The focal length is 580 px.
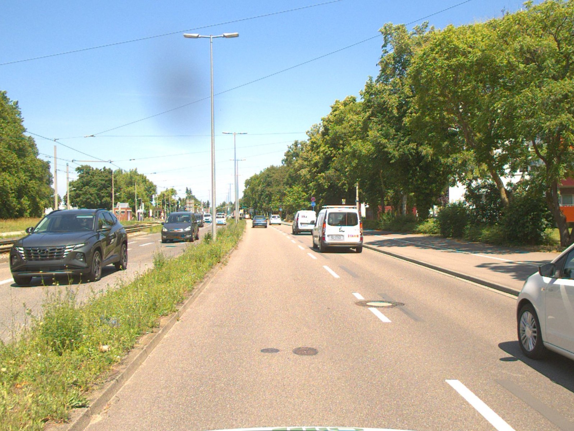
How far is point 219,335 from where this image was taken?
24.1 feet

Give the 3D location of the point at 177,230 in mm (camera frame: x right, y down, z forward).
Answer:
(-6315, 846, 33466)

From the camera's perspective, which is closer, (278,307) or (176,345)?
(176,345)

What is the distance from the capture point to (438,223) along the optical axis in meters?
31.9

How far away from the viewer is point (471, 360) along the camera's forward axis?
614 cm

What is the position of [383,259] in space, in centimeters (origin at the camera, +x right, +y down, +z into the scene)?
(336, 146, 2024)

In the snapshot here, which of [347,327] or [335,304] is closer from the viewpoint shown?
[347,327]

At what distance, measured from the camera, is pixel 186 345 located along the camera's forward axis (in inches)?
266

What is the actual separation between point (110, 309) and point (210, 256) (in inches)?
385

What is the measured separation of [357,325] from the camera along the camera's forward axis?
8.02 meters

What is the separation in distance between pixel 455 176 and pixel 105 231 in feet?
88.5

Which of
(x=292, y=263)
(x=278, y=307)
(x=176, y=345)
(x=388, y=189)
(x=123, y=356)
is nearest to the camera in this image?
(x=123, y=356)

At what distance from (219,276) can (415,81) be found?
14.8 meters

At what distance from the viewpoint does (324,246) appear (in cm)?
2303

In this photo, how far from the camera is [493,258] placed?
18.1 metres

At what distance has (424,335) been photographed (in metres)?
7.37

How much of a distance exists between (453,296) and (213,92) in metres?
16.3

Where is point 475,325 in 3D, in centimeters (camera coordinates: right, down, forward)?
(263, 146, 810)

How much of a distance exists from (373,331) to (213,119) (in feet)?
59.9

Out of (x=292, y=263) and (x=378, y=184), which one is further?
(x=378, y=184)

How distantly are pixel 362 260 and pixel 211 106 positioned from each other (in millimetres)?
9578

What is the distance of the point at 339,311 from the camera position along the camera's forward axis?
9163mm

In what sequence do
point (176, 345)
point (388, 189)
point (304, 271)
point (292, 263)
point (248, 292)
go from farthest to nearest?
point (388, 189)
point (292, 263)
point (304, 271)
point (248, 292)
point (176, 345)
